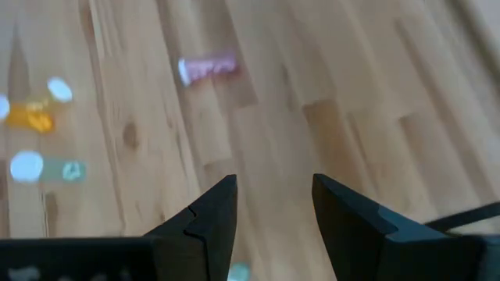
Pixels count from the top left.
Prompt: Could you work out how far sideways the hand has to go to line up with the white cap @ <26, 162> (mm)?
Response: 278 to the left

Prompt: sideways offset the yellow bottle @ <16, 116> vs gripper
(in mm)
Response: 261 to the left

Prompt: What is the forward (approach-axis) distance from the jaw tips to the white cap @ <26, 162> (mm)? Number only.
Response: 170

Prompt: How far forward of the tool tip is the yellow bottle @ <16, 116>, along the tool axis (mm)? Number only.
Response: 159

